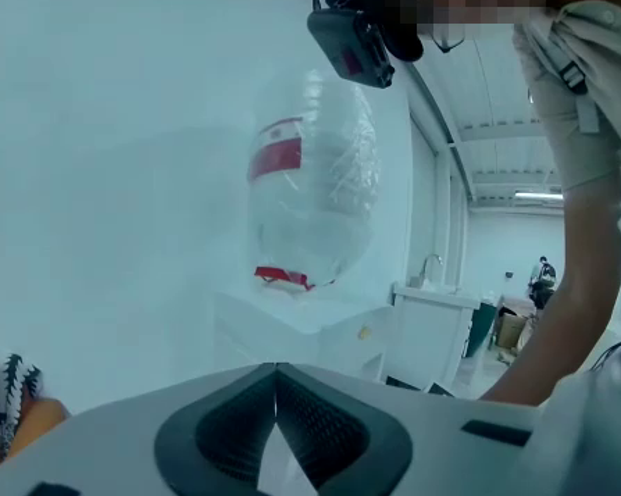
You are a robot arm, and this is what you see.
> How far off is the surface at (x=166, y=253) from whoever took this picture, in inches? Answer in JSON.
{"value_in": 10.5}
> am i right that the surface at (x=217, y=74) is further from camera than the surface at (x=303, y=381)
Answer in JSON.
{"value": true}
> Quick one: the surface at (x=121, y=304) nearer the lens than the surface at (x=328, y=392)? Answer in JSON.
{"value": false}
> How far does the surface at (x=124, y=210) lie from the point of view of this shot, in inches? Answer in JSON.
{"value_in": 8.6}
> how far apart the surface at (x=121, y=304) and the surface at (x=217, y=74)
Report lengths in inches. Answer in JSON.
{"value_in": 16.7}
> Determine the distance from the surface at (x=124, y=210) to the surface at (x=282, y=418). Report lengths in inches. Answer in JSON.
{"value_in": 12.3}
